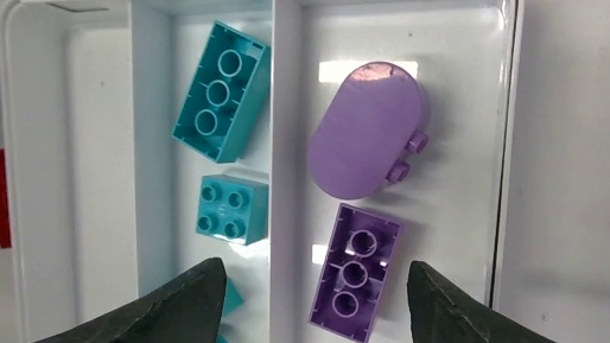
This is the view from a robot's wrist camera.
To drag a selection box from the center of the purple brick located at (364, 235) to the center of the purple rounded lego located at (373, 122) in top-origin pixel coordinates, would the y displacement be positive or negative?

negative

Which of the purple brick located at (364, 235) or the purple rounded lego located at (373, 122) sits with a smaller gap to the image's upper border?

the purple rounded lego

